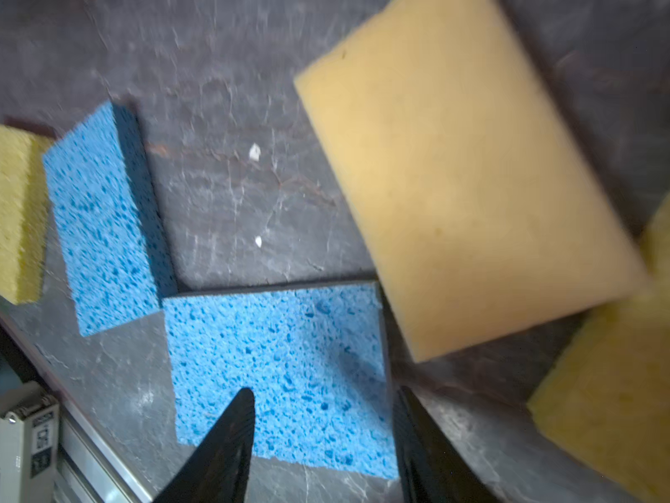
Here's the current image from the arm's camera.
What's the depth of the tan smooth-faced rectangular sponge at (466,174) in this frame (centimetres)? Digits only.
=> 9.6
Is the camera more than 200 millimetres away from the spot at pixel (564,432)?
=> no
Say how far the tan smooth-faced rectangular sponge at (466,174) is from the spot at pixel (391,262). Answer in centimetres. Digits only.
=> 3.7
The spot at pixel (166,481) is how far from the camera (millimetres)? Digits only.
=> 177
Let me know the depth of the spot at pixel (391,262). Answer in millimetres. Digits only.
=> 106
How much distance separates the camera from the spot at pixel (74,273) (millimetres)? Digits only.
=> 174
